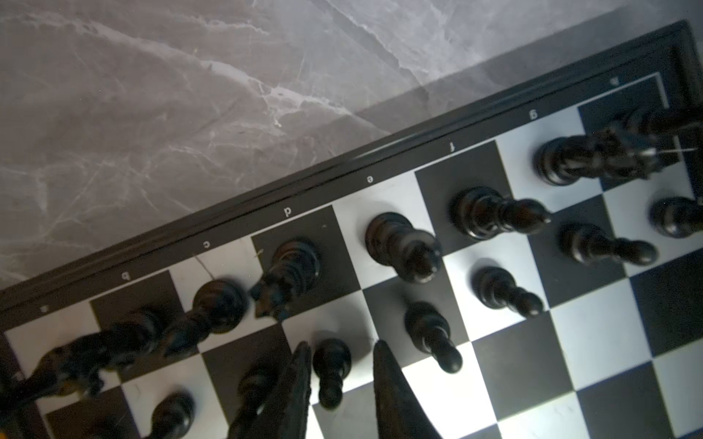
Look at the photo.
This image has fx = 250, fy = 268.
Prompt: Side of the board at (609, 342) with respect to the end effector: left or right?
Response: Right.

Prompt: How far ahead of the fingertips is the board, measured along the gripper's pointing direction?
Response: ~0.8 cm.

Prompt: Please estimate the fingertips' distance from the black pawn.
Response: ~0.4 cm.

